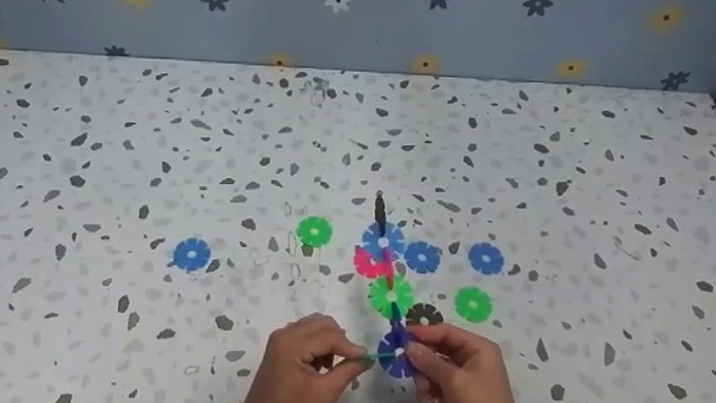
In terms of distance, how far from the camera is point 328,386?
17.72 inches

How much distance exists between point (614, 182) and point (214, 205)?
526 mm

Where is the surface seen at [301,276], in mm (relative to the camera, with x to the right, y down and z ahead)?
(-65, 86, 614)

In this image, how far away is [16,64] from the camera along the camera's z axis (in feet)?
2.40

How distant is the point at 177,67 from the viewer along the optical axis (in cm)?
77.1

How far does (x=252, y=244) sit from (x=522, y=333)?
31.9 centimetres

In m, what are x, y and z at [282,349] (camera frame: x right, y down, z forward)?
(-0.062, 0.123, 0.439)

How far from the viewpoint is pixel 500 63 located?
0.83m

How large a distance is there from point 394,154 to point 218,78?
0.28m

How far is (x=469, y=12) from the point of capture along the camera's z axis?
753 millimetres

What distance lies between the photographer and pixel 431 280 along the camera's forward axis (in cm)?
63.6

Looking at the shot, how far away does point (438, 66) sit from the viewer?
82.2 centimetres

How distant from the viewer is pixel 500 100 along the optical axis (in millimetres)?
821

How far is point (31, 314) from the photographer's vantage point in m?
0.54

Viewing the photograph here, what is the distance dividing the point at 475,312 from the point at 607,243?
20.4 centimetres

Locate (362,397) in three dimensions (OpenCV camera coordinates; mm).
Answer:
(3, 199, 548)

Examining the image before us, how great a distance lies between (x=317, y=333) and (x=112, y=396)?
0.23 metres
